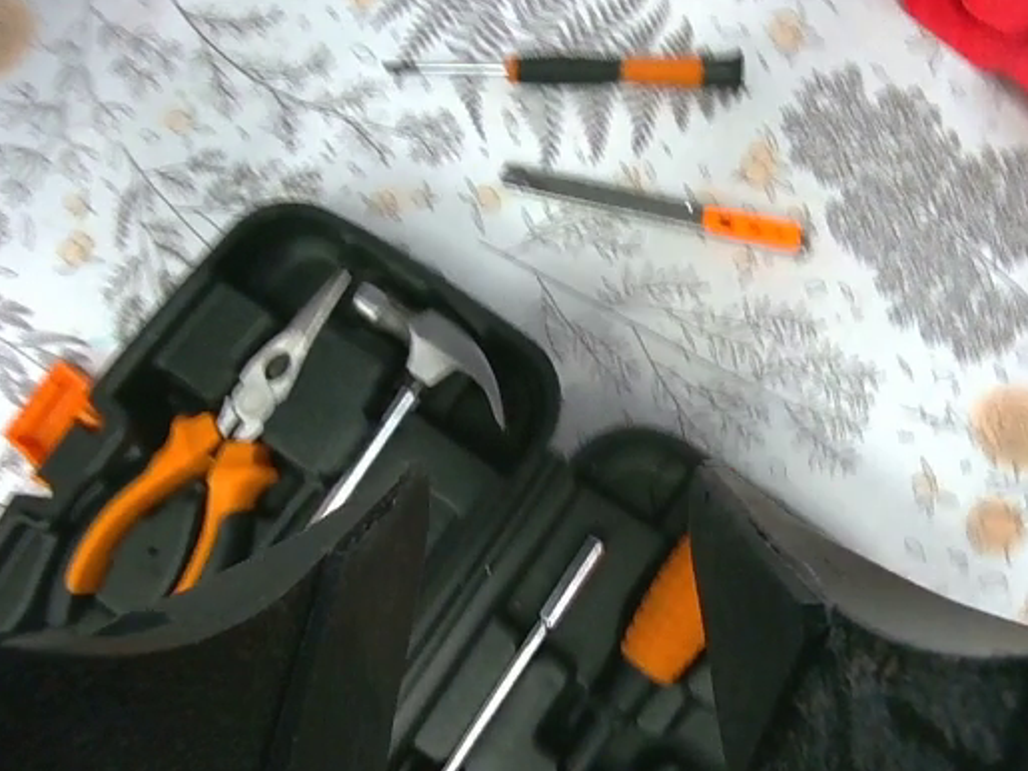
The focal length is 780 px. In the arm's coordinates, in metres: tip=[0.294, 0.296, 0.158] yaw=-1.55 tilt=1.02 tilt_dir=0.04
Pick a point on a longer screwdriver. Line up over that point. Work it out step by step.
Longer screwdriver: pixel (661, 646)
Going straight down, the gripper lands at: (575, 484)
Offset right in the picture ≈ 0.028 m
Offset up in the picture ≈ -0.054 m
Picture right, in the arm's axes = (cos(yaw), sin(yaw)) = (cos(-1.55), sin(-1.55)) = (0.021, -1.000)
Picture up, in the arm's axes = (-sin(yaw), cos(yaw)) = (1.000, 0.021)
Move = offset right * picture right + offset up * picture up = 0.028 * (0.021, -1.000) + (-0.054) * (1.000, 0.021) = (-0.053, -0.029) m
Target = tip + move = (0.294, 0.296) + (-0.053, -0.029) = (0.241, 0.267) m
Distance to move = sqrt((-0.053)^2 + (-0.029)^2) = 0.060 m
Lined up before moving (within 0.02 m)? 0.060 >= 0.02, so no
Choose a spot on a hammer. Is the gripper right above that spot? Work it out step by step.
Hammer: pixel (440, 346)
Going straight down, the gripper lands at: (575, 484)
Offset right in the picture ≈ -0.049 m
Offset up in the picture ≈ 0.050 m
Picture right, in the arm's axes = (cos(yaw), sin(yaw)) = (cos(-1.55), sin(-1.55)) = (0.021, -1.000)
Picture up, in the arm's axes = (-sin(yaw), cos(yaw)) = (1.000, 0.021)
Move = offset right * picture right + offset up * picture up = -0.049 * (0.021, -1.000) + 0.050 * (1.000, 0.021) = (0.049, 0.050) m
Target = tip + move = (0.294, 0.296) + (0.049, 0.050) = (0.343, 0.346) m
Distance to move = sqrt(0.049^2 + 0.050^2) = 0.070 m
Lined up (within 0.02 m)? 0.070 >= 0.02, so no
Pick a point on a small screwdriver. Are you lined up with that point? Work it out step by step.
Small screwdriver: pixel (537, 70)
Going straight down, the gripper lands at: (575, 484)
Offset right in the picture ≈ -0.015 m
Offset up in the picture ≈ 0.163 m
Picture right, in the arm's axes = (cos(yaw), sin(yaw)) = (cos(-1.55), sin(-1.55)) = (0.021, -1.000)
Picture up, in the arm's axes = (-sin(yaw), cos(yaw)) = (1.000, 0.021)
Move = offset right * picture right + offset up * picture up = -0.015 * (0.021, -1.000) + 0.163 * (1.000, 0.021) = (0.163, 0.018) m
Target = tip + move = (0.294, 0.296) + (0.163, 0.018) = (0.457, 0.314) m
Distance to move = sqrt(0.163^2 + 0.018^2) = 0.164 m
Lined up (within 0.02 m)? 0.164 >= 0.02, so no
